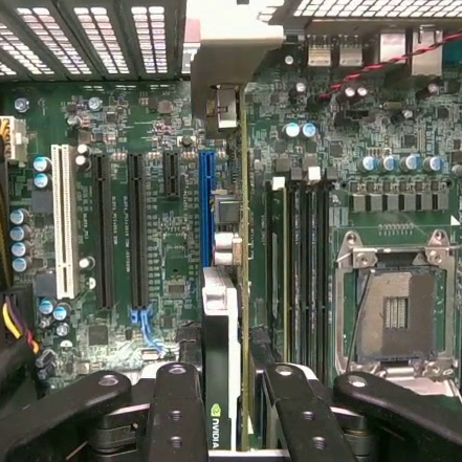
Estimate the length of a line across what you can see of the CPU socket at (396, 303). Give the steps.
Real span ~ 7.8 cm
Edge pixels: (334, 303), (455, 303)
Span in the image = 455 - 334 = 121 px
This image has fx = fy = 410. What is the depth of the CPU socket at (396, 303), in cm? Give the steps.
Distance from the camera = focal length * real span / span in the image = 410 * 7.8 / 121 = 26.4 cm
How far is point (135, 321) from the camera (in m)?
0.233
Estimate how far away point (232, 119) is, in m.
0.136
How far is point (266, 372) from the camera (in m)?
0.109
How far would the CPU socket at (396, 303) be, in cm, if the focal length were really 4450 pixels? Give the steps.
Distance from the camera = focal length * real span / span in the image = 4450 * 7.8 / 121 = 286.9 cm
